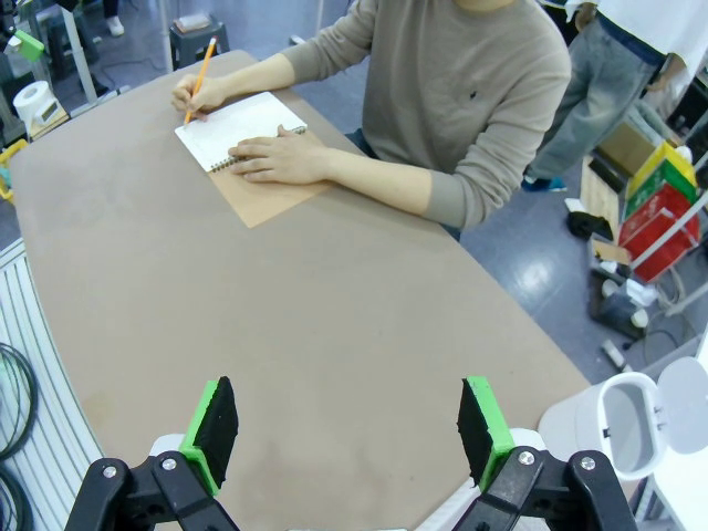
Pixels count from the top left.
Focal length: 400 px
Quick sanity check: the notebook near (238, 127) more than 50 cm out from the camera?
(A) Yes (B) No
A
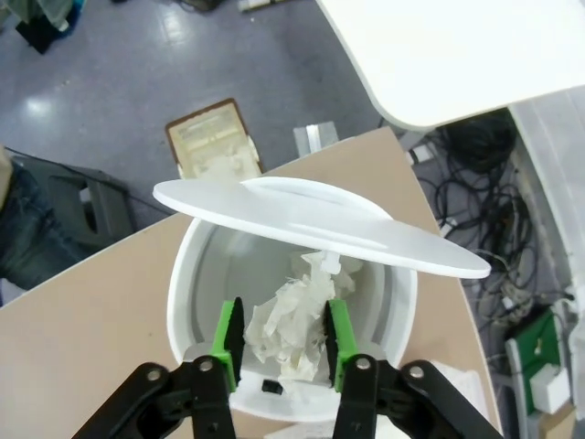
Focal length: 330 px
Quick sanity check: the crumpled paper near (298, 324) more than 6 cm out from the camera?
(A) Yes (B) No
A
